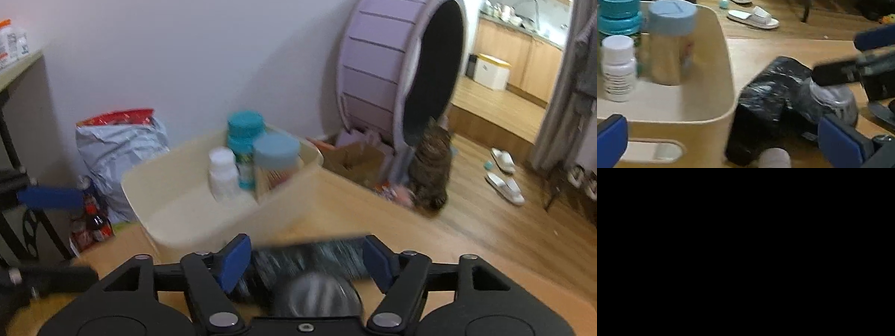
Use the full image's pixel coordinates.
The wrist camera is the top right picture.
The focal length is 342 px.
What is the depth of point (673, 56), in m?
0.343
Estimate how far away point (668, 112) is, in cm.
31.9
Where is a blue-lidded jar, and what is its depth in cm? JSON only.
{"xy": [672, 43], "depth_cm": 33.6}
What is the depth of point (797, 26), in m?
1.793
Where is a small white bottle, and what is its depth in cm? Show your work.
Location: (618, 68)
Opposite edges: (601, 68), (637, 68)
Apparent span = 637 − 601 = 36 px
Physical span ≈ 3.4 cm
Distance from the camera = focal length × physical span / apparent span = 342 × 3.4 / 36 = 32.3 cm
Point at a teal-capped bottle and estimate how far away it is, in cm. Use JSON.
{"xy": [619, 15], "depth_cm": 32.2}
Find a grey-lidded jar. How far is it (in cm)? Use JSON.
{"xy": [836, 98], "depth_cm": 28.3}
